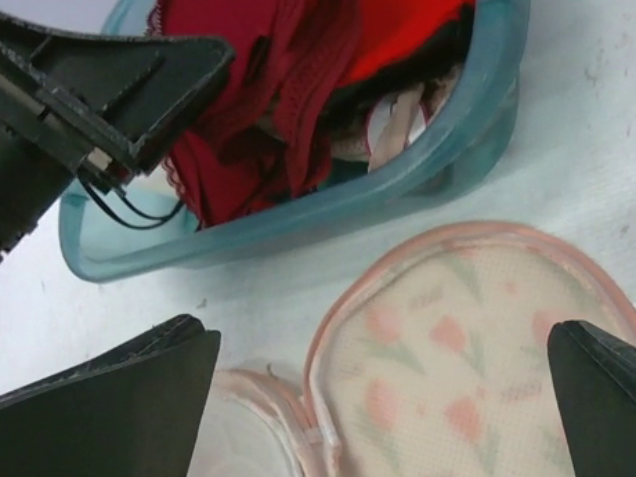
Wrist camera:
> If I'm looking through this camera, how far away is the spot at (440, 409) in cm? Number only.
30.5
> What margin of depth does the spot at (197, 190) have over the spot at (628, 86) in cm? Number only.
13.8
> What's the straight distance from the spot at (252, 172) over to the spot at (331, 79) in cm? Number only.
11.0
